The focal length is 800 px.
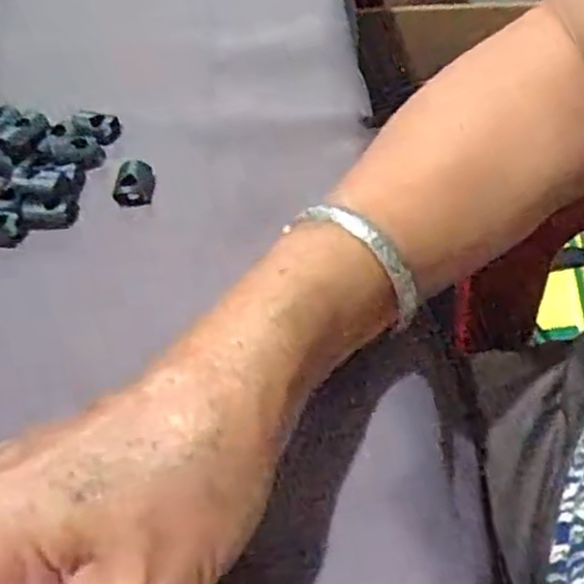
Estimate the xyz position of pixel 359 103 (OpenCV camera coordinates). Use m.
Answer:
(0.033, -0.092, 0.384)

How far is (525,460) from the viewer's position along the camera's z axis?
14.72 inches

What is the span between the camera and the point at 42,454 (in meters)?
0.217

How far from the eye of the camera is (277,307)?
241 mm

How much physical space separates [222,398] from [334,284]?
0.052 metres

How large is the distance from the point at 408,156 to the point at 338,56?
0.487ft

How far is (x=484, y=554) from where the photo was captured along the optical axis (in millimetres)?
359

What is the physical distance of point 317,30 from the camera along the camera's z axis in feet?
1.414

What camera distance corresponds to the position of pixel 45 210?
363 millimetres

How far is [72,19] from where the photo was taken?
470 mm

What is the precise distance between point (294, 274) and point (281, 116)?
0.511ft

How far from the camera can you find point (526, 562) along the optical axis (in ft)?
1.189

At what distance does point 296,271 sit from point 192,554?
0.272ft

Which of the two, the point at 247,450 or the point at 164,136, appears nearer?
the point at 247,450

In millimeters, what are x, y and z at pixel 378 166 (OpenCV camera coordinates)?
(32, -46, 291)

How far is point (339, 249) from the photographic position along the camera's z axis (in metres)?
0.258

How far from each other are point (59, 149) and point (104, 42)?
113mm

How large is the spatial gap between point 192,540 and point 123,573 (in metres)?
0.017

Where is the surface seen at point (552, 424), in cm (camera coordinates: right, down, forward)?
(12.5, 6.3, 38.1)
